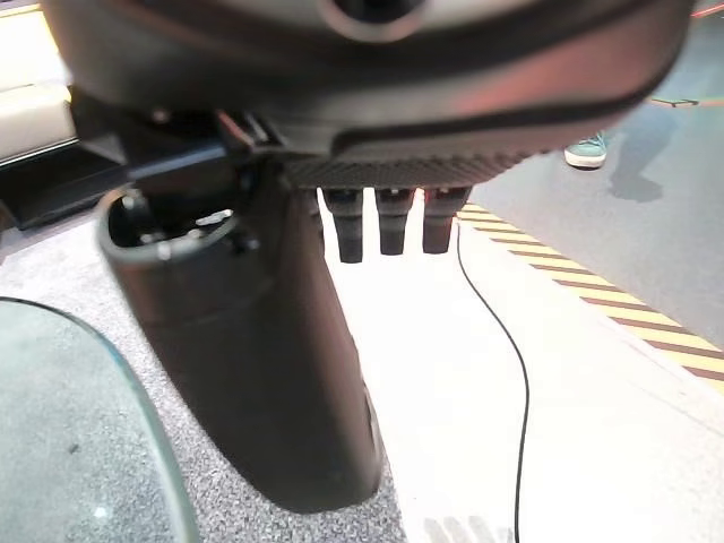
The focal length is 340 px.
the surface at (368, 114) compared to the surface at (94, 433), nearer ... surface at (368, 114)
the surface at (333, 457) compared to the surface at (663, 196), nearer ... surface at (333, 457)
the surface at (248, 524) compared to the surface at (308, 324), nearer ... surface at (308, 324)
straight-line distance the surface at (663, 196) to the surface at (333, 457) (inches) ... 44.2
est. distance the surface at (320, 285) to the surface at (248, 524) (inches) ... 16.0
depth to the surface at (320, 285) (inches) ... 2.4
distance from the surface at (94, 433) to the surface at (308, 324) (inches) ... 23.3
